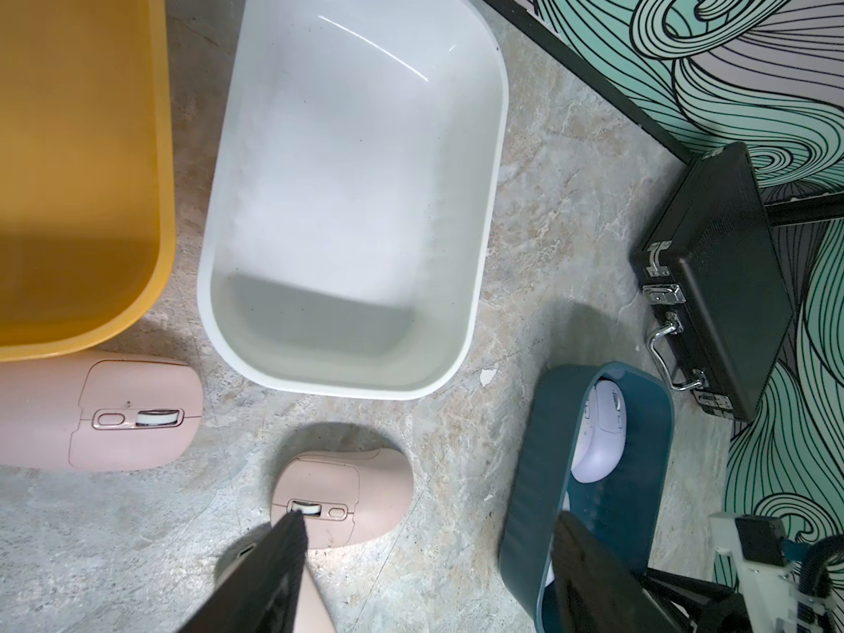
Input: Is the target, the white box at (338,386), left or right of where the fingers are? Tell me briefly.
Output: My answer: left.
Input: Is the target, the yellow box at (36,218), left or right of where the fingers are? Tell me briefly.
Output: My answer: left.
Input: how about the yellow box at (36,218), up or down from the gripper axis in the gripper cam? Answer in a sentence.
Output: That's a move up.
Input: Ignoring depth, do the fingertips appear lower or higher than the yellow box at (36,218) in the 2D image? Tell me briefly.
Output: In the 2D image, the fingertips appear lower than the yellow box at (36,218).
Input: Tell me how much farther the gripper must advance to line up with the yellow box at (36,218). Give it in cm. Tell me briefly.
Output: 12.2 centimeters in the pointing direction.
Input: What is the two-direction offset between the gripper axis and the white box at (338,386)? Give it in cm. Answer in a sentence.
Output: You'd move 5.1 centimeters left and 3.3 centimeters down.
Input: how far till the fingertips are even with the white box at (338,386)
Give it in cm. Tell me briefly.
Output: 10.3 centimeters along the approach axis.
